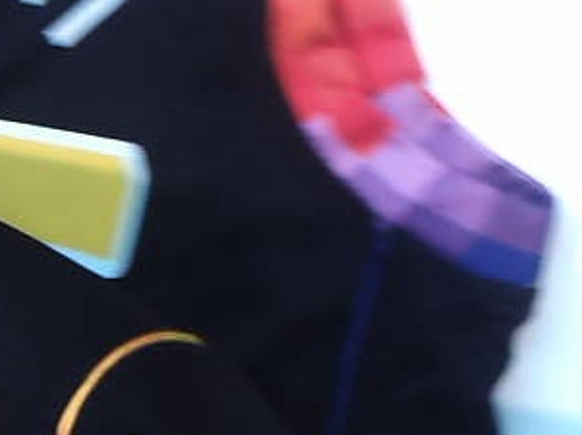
I'm trying to tell which is farther from the camera, the point at (194,132) or the point at (548,379).
Answer:
point at (194,132)
Determine the distance from the point at (335,321) to the point at (548,379). In m, please. Just the number.
Answer:
0.053
Tell me the distance from the viewpoint to the point at (497,316). In m, please. Just the number.
Answer:
0.214
what depth is the point at (335,321) at
In m, please. Just the number.
Answer:
0.228
how far the point at (410,327) from the point at (530,263)
In m, please. Just the number.
Answer:
0.033
